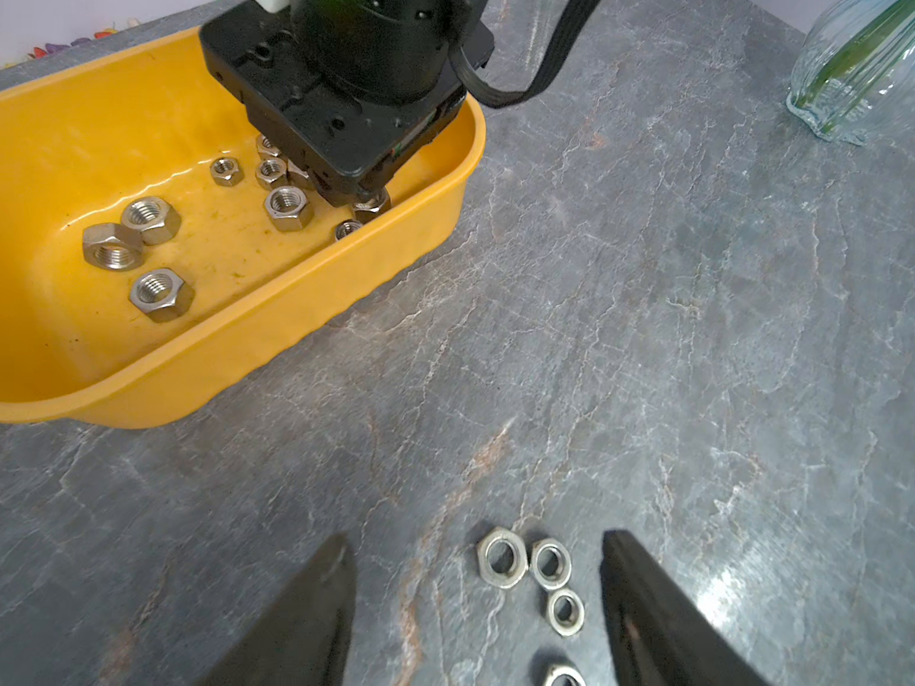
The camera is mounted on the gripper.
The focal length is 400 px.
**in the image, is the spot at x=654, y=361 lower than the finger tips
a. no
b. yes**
a

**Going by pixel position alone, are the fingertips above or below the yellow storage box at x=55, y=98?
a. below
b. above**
a

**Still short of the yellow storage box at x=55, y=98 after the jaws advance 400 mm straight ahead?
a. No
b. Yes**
a

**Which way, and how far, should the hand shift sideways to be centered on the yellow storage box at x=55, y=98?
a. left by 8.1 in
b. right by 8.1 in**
a

